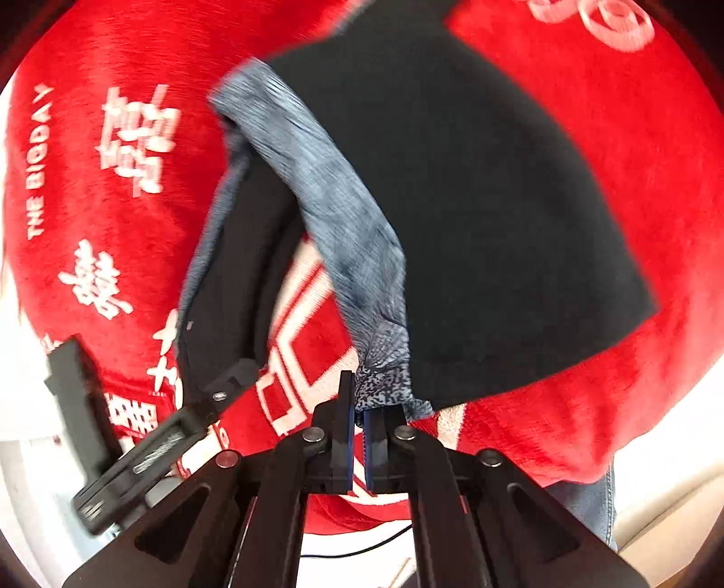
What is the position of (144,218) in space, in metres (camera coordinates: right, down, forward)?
(-0.352, -0.151, 0.351)

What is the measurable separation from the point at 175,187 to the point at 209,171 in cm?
5.9

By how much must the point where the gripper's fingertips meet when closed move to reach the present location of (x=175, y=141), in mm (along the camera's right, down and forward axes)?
(-252, -270, 150)

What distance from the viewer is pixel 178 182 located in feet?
1.09

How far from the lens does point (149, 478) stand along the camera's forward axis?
0.383ft

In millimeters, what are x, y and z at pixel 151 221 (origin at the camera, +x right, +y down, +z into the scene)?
(-341, -146, 361)

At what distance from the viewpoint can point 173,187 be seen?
0.33 meters

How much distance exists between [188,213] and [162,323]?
32.0 centimetres

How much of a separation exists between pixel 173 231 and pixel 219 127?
20.0 centimetres

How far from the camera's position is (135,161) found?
0.27 metres

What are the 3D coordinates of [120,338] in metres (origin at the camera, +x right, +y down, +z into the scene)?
(-0.597, 0.075, 0.522)

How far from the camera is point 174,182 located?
0.33 m

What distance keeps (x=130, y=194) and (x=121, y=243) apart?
4.13 inches

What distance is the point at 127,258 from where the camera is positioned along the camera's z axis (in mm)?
392

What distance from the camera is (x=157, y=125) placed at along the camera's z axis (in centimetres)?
24.6

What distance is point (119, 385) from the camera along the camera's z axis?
2.249 ft

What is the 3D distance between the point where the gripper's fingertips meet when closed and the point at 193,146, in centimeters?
39.1

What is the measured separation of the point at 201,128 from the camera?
0.28 metres

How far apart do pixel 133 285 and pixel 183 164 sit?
0.29m

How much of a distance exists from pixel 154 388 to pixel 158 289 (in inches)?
19.97
